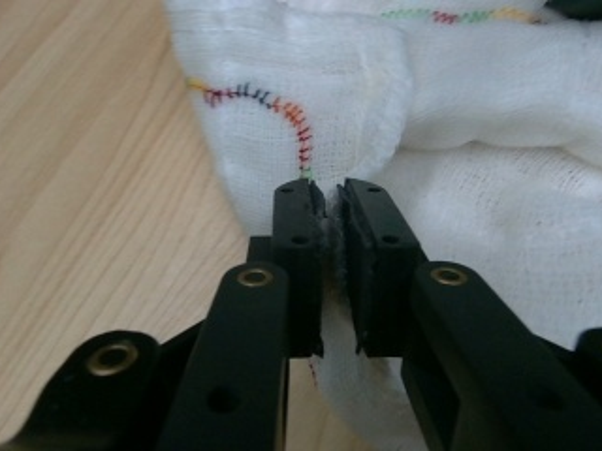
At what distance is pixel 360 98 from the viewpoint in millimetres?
107

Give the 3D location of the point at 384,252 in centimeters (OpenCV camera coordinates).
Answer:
(1.6, 0.5, 7.7)

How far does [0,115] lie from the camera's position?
0.560 feet

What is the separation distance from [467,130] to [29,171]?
0.158m

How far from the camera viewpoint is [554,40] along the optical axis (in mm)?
105

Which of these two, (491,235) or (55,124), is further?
(55,124)

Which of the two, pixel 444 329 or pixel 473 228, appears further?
pixel 473 228

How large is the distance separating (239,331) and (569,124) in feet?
0.303

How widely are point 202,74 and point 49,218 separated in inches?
3.33

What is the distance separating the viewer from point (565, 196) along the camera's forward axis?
0.097 m

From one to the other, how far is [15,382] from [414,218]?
136 mm

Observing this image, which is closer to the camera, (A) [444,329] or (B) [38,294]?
(A) [444,329]

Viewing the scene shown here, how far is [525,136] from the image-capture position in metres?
0.101

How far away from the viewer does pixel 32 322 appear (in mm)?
137

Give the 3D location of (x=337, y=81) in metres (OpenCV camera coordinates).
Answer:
(0.010, -0.039, 0.109)

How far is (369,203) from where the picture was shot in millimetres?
90

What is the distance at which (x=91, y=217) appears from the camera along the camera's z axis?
5.74 inches

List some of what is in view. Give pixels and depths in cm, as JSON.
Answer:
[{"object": "cloth", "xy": [503, 141], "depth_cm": 10.2}]
